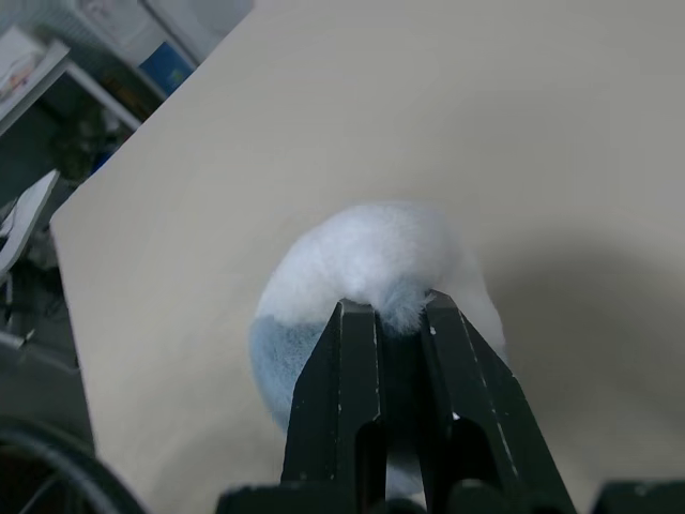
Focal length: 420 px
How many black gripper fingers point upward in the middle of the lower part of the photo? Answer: Two
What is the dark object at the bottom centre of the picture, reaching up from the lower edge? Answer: It is a black two-fingered gripper.
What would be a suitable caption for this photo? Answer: Black gripper at a fluffy white and blue object
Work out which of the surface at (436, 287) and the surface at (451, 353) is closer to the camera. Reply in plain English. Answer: Between the surface at (436, 287) and the surface at (451, 353), the one that comes first in depth is the surface at (451, 353).
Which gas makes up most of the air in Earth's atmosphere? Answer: Nitrogen
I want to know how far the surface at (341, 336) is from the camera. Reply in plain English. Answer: From the lens, the surface at (341, 336) is about 7 centimetres away.
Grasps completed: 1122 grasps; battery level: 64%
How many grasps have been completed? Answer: 1122 grasps
